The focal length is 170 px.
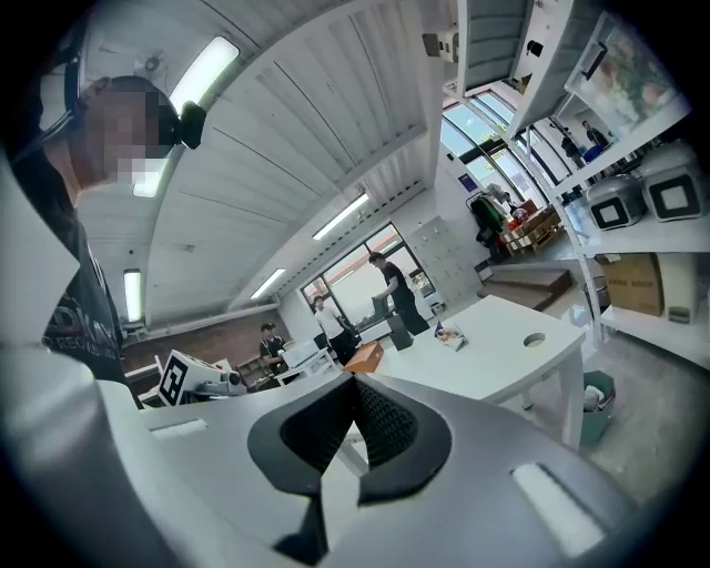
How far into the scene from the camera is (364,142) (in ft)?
6.126

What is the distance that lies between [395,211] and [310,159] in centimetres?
277.8

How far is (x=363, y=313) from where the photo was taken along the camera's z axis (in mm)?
4780

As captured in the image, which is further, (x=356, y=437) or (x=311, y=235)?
(x=311, y=235)

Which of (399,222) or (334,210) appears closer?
(334,210)

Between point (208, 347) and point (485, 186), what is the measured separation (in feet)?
25.313

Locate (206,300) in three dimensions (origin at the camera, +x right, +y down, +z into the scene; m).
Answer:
(-3.146, 0.212, 2.910)

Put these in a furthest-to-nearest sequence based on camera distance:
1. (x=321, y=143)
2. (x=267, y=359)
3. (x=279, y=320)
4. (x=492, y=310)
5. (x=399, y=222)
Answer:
(x=279, y=320) > (x=399, y=222) > (x=267, y=359) > (x=321, y=143) > (x=492, y=310)

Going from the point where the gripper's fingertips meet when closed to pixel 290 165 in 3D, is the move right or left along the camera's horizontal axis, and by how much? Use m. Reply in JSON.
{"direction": "left", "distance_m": 0.764}

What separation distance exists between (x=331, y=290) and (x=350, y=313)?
2.918 feet

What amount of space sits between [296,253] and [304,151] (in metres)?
2.408

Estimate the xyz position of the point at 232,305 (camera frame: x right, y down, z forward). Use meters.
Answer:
(-2.939, 0.373, 3.530)

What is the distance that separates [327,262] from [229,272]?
255.1 centimetres

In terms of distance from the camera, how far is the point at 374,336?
4635 mm

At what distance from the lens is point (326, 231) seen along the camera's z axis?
2.829m

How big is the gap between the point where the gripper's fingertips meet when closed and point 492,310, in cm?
75.0

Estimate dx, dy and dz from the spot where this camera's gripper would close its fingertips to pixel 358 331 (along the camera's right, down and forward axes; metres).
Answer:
(0.136, 1.151, 4.734)

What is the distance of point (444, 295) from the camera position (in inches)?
133.21

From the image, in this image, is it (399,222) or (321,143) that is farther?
(399,222)

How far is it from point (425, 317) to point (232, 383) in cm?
389.7

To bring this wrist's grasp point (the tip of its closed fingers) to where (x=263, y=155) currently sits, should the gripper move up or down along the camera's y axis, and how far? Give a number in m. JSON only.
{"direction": "up", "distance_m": 1.475}

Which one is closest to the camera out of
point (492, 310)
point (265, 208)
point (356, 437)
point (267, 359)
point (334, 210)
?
point (356, 437)

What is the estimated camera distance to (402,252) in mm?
4284

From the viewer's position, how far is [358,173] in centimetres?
223.7

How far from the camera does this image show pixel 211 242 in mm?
1926

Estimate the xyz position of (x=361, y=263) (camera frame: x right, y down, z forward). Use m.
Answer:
(0.185, -0.742, 4.643)

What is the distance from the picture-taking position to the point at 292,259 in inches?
152.39
